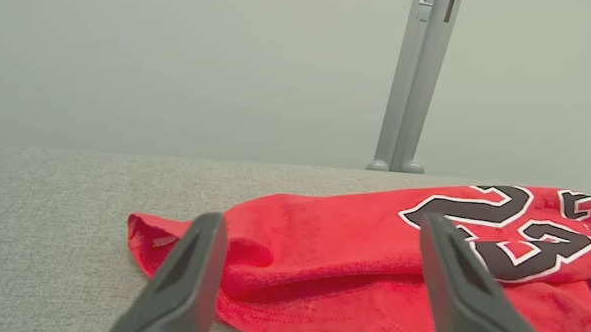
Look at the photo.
1. So how far is pixel 217,144 from pixel 105,186?
1. 387 mm
2. 840 mm
3. 82 mm
4. 178 mm
1
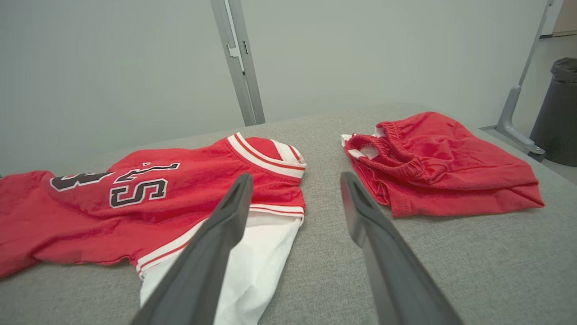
2. So how far is pixel 81,118 from pixel 351,273?
1. 935 mm
2. 263 mm
3. 496 mm
1
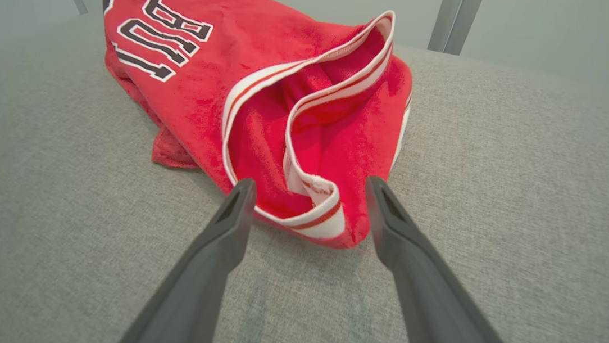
3. So how far is pixel 219,143 from pixel 275,237?
1. 65 mm
2. 32 mm
3. 16 mm
4. 131 mm
1
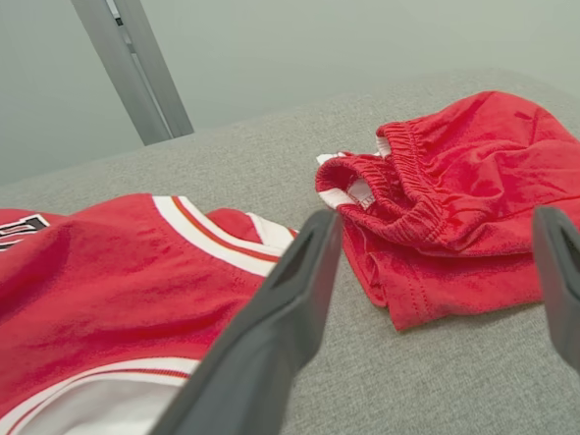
4. So how far is pixel 414,94 from pixel 478,186?
1. 243 mm
2. 522 mm
1
